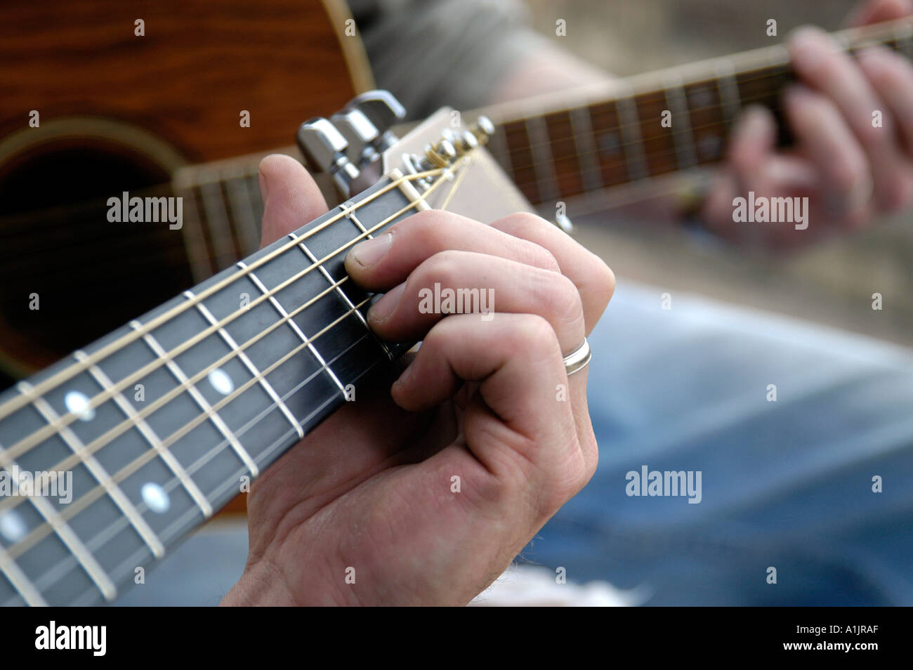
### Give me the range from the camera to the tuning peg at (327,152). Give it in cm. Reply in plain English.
The tuning peg at (327,152) sits 32.1 centimetres from the camera.

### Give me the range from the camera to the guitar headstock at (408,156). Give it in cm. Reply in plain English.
The guitar headstock at (408,156) sits 32.4 centimetres from the camera.

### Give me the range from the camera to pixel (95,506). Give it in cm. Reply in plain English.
Pixel (95,506) sits 24.2 centimetres from the camera.

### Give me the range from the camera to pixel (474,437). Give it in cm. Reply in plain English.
Pixel (474,437) sits 30.2 centimetres from the camera.

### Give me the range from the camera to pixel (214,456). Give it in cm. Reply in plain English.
Pixel (214,456) sits 25.8 centimetres from the camera.

